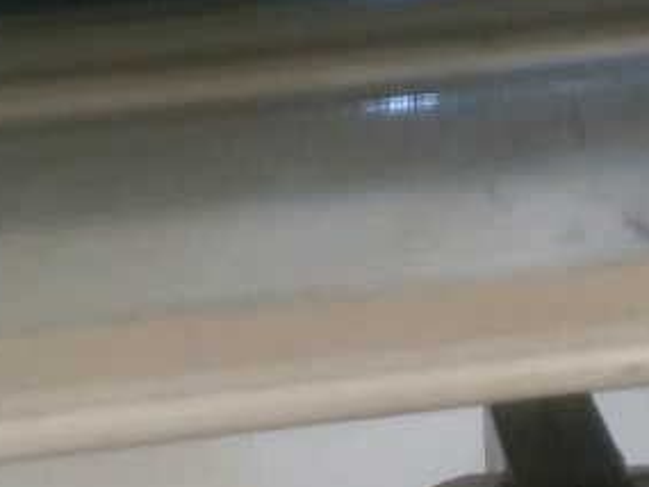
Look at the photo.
- Give me the depth of point (595,256). Tell me briefly.
- Estimated at 403 mm.
- Need depth of point (85,94) from the camera. Tell me briefly.
- About 396 mm from the camera.
- Say the depth of point (351,1). Tell me briefly.
- Point (351,1) sits about 414 mm away.
- Work out how far point (479,135) is from the camera's viewpoint. Tell me briefly.
- Around 416 mm.
- Under 180 mm from the camera, point (534,83)? (yes/no)
- no
- Estimate the camera's range to point (581,187). Tell me briefly.
- About 411 mm.
